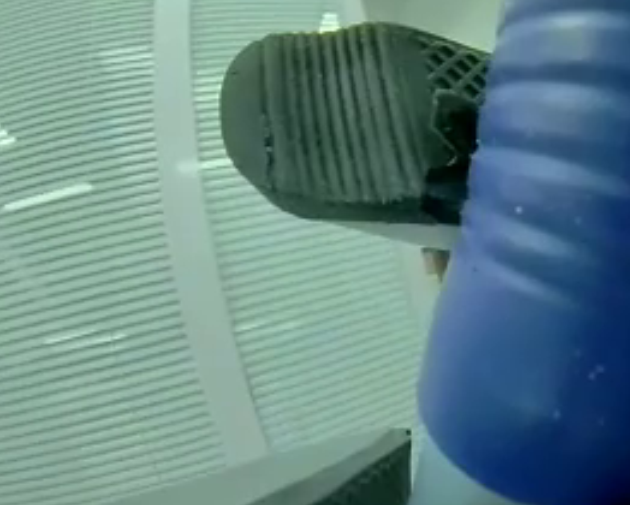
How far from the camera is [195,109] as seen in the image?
2.679ft

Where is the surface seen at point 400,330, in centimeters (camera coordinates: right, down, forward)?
(19.3, 18.6, 82.6)

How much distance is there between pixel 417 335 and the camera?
2.728 feet

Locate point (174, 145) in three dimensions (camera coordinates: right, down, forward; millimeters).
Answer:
(-312, -227, 800)

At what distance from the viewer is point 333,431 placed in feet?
2.529

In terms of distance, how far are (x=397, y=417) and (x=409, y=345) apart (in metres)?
0.174

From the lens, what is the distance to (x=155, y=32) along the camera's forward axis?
2.703 ft

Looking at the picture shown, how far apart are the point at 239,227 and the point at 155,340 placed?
286 mm

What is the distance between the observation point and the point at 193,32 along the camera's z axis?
0.837 m

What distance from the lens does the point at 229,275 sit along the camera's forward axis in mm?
785

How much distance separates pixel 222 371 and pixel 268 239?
29.0 cm

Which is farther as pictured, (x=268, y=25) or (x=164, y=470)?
(x=268, y=25)

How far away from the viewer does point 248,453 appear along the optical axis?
74.0 centimetres

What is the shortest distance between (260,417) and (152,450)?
0.236 metres

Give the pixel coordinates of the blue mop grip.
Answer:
[621, 70]

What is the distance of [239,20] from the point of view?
2.821ft
